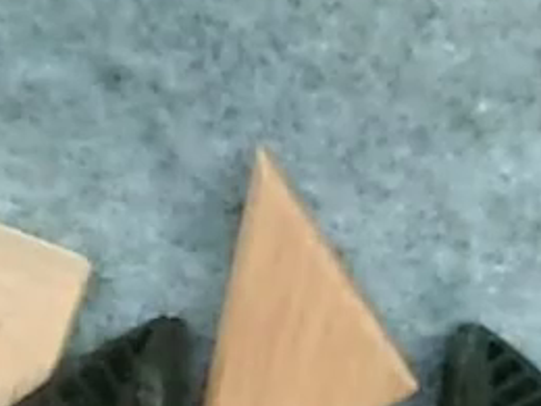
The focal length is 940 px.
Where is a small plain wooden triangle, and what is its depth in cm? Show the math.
Location: (296, 334)
Edge pixels: (216, 335), (412, 377)
Size in the image = sqrt((412 - 216)^2 + (377 - 335)^2) = 200 px
Physical size ≈ 2.4 cm
Depth = focal length * physical size / size in the image = 940 * 2.4 / 200 = 11.3 cm
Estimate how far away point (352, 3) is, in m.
0.112
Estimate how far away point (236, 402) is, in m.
0.111
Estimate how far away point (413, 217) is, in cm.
11.7
